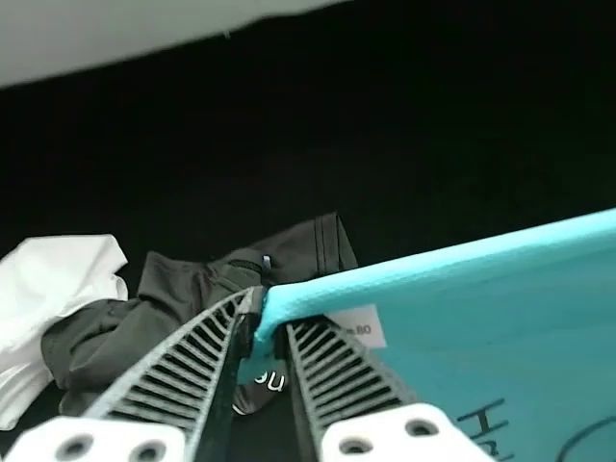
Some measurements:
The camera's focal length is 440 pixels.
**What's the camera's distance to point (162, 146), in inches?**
It's roughly 18.7 in from the lens.

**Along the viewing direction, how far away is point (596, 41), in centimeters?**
Point (596, 41) sits about 39.3 cm away.

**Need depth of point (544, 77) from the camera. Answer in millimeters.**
I'd say 391 mm.

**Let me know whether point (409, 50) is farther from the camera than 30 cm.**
yep

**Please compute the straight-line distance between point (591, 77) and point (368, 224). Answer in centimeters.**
I'd say 23.3 cm.

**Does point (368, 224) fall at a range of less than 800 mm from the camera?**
yep

